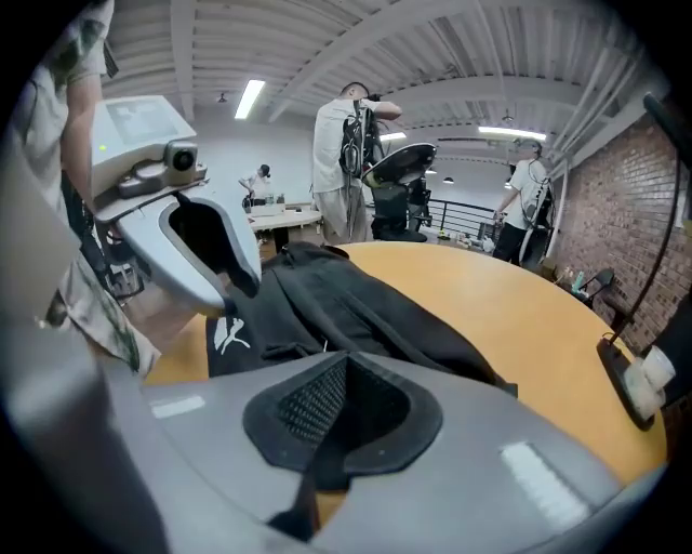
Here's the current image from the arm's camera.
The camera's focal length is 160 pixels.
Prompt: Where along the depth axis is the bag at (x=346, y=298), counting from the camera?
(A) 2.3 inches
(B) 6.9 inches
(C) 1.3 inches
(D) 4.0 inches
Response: (B)

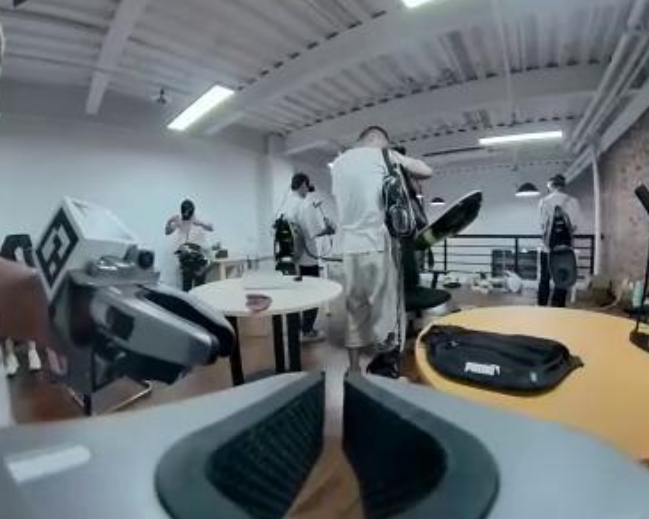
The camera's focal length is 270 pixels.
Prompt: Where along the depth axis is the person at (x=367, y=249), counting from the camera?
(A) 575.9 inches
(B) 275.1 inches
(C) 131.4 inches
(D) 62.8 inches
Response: (D)

